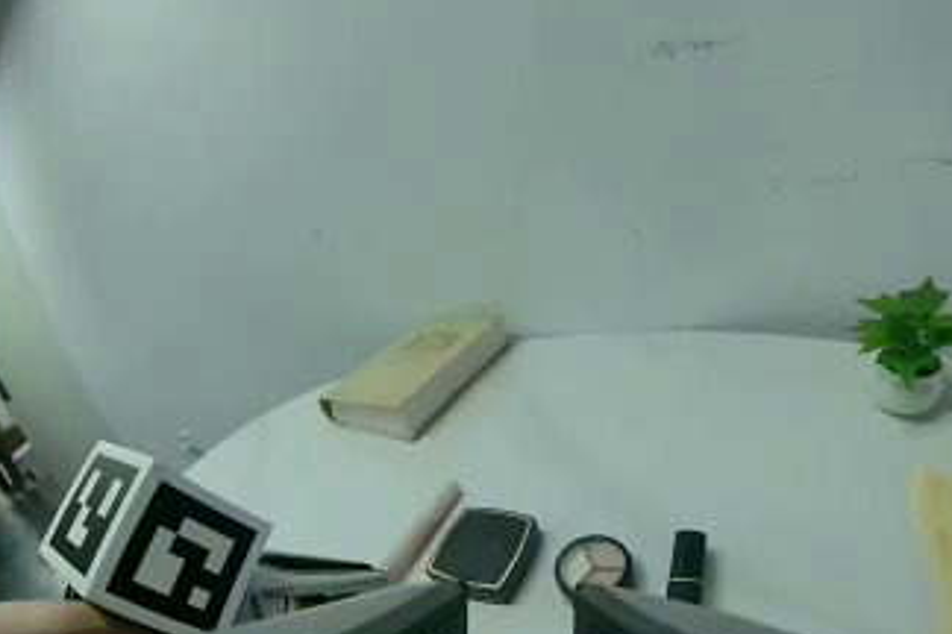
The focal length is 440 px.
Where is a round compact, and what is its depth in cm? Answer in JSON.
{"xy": [592, 562], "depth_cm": 27.0}
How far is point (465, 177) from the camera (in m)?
0.54
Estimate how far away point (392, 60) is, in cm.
47.6
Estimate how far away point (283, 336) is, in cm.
84.7
